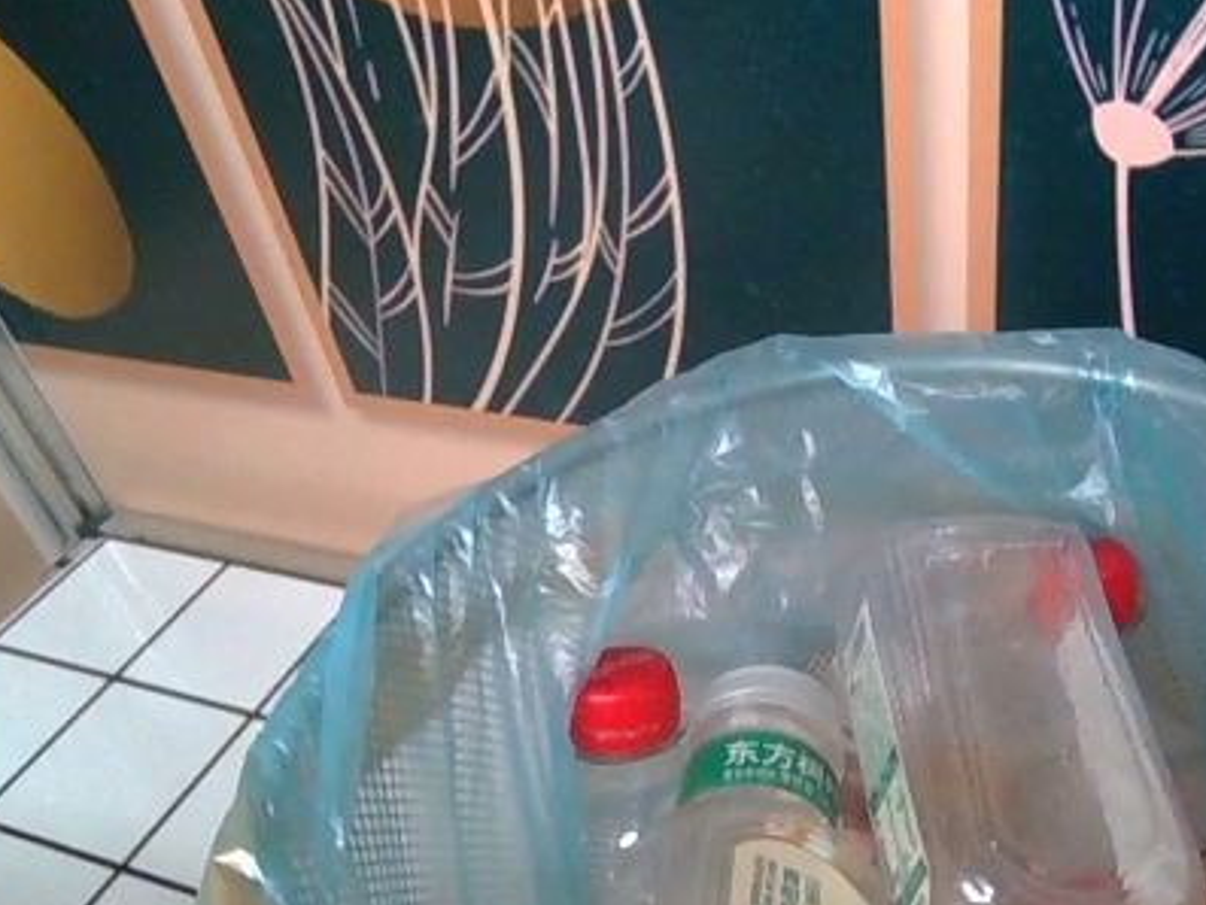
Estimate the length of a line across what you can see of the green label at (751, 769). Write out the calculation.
Actual span ≈ 3.5 cm
Edges: (691, 761), (835, 781)
Span in the image = √((835 − 691)² + (781 − 761)²) = 145 px
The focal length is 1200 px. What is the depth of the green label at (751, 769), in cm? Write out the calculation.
Distance = focal length × actual span / span in the image = 1200 × 3.5 / 145 = 29.0 cm
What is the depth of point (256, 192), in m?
0.579
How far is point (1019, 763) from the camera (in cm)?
25.3
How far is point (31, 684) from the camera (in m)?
0.671
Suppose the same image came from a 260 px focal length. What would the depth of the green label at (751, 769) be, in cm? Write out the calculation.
Distance = focal length × actual span / span in the image = 260 × 3.5 / 145 = 6.3 cm
